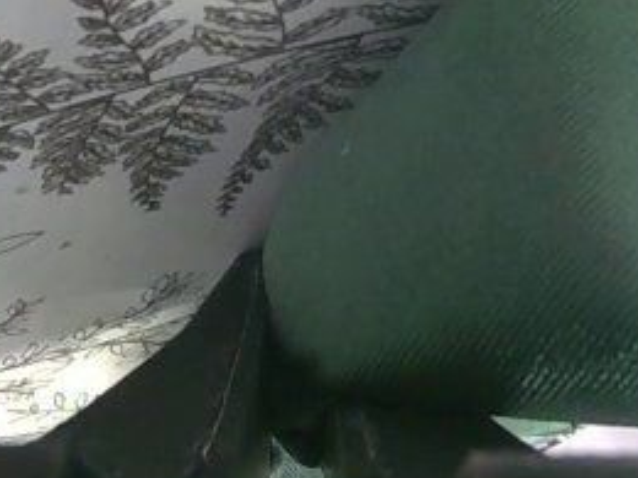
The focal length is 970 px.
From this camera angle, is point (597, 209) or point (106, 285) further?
point (106, 285)

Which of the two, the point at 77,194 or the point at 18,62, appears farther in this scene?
the point at 77,194

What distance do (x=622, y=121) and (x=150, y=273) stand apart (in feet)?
0.233

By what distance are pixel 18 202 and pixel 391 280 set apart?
41 mm

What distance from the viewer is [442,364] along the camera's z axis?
0.320 ft

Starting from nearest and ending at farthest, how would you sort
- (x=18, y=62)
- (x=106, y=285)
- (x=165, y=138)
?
(x=18, y=62) < (x=165, y=138) < (x=106, y=285)

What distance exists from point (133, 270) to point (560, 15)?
0.069 metres

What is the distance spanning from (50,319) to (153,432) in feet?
0.193

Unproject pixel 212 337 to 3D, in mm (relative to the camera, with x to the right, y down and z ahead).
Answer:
(-12, 11, 107)

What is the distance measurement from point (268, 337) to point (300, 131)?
0.026 m

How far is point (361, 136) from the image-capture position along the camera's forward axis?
10.9 centimetres

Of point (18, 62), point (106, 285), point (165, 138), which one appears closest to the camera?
point (18, 62)

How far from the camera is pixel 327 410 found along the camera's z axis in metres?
0.112

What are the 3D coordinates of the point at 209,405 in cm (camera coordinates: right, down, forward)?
(-1.0, 1.5, 8.8)

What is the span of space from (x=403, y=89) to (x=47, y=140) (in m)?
0.038

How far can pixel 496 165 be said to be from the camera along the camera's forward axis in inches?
3.73

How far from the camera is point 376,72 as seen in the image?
0.371 feet

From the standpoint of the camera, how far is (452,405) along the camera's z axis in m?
0.089

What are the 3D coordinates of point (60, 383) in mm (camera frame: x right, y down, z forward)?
(-42, 23, 159)

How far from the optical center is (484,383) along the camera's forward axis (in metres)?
0.095

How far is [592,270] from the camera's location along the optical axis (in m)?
0.090

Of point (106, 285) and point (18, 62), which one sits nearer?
point (18, 62)

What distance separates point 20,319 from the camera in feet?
0.428
